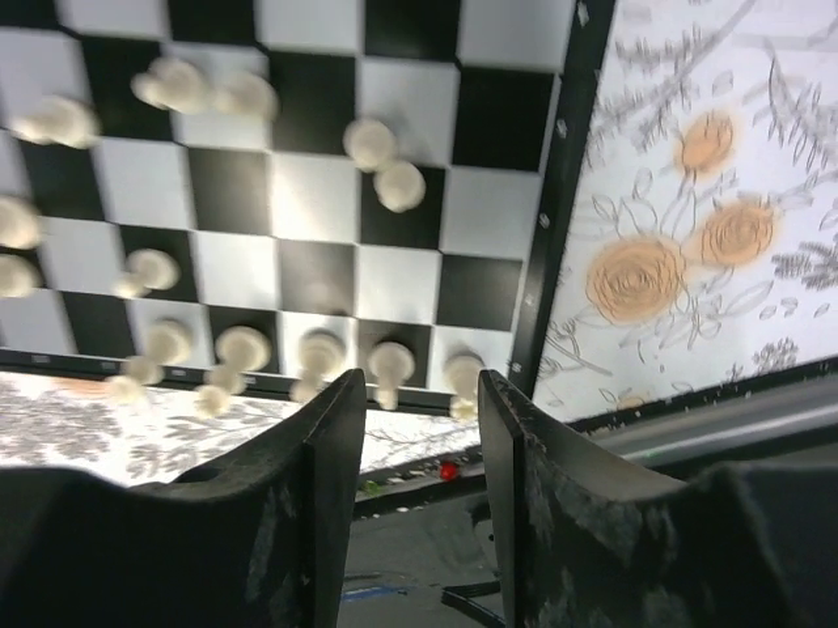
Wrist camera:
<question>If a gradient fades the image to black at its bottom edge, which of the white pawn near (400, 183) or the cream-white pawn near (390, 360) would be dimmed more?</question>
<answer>the cream-white pawn</answer>
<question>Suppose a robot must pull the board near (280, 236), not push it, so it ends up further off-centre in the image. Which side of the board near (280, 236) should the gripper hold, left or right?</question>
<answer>left</answer>
